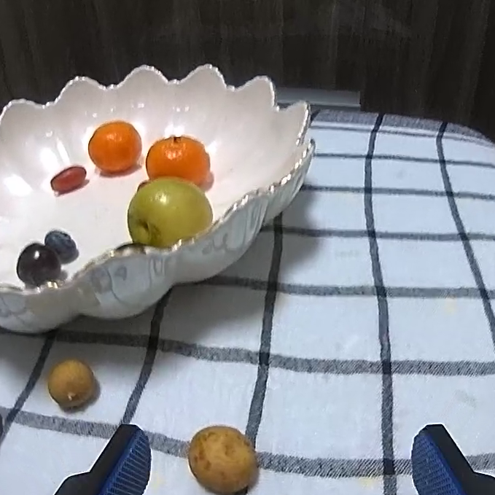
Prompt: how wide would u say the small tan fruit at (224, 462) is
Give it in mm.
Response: 25 millimetres.

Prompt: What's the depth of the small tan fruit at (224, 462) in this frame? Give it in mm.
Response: 158 millimetres.

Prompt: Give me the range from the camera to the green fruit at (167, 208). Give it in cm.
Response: 22.9 centimetres.

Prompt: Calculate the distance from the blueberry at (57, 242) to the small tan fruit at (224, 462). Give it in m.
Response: 0.175 metres.

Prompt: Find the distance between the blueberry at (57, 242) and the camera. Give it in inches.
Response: 9.8 inches.

